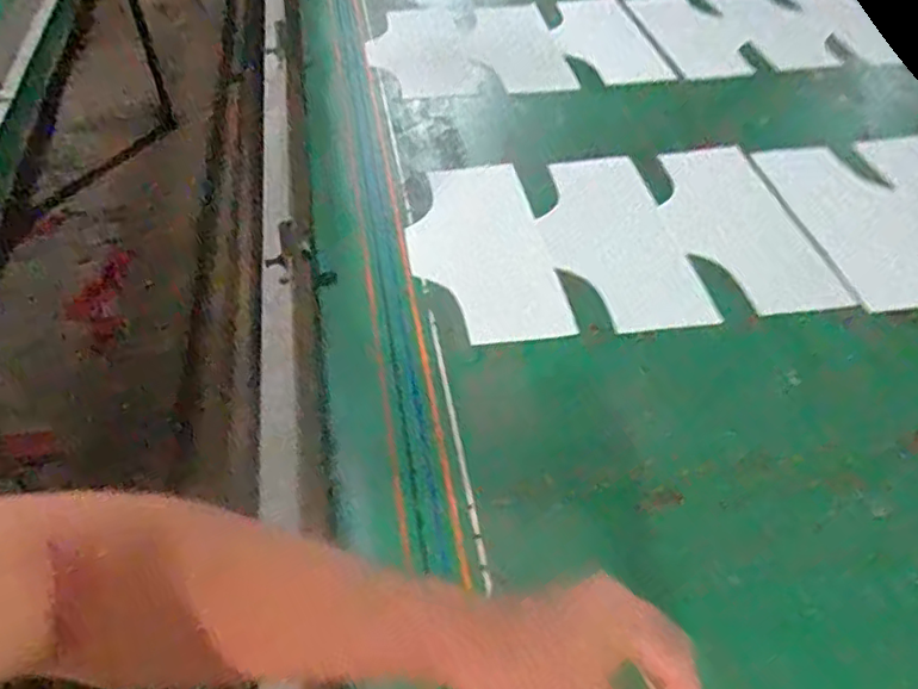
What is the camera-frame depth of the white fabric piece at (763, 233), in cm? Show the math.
Edges: (659, 157), (855, 303)
True size across the line of sight: about 32.0 cm
Apparent size = sqrt((855 - 659)^2 + (303 - 157)^2) = 244 px
Focal length: about 710 px
Depth = focal length * true size / apparent size = 710 * 32.0 / 244 = 93.1 cm
